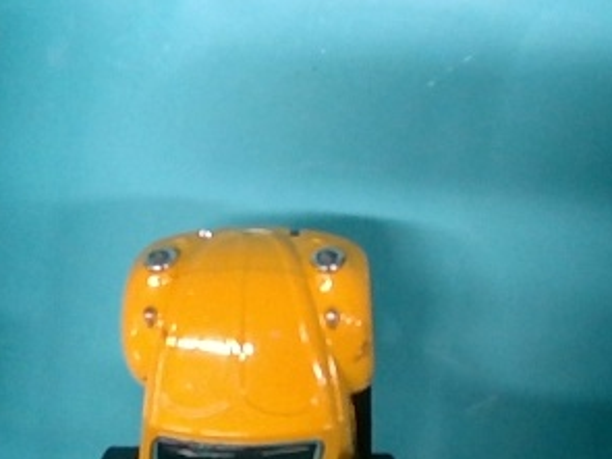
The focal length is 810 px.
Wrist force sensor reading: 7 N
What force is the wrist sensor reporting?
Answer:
The wrist sensor is reporting 7 N.
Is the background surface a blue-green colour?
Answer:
Yes, it is.
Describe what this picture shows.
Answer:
A shiny yellow-orange toy car, partly cut off at the bottom edge, sits on a plain teal surface.
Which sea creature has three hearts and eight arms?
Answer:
An octopus
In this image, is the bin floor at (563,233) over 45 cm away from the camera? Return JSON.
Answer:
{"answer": false}
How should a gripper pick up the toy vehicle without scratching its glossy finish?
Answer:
Grip its sides gently with soft pads.
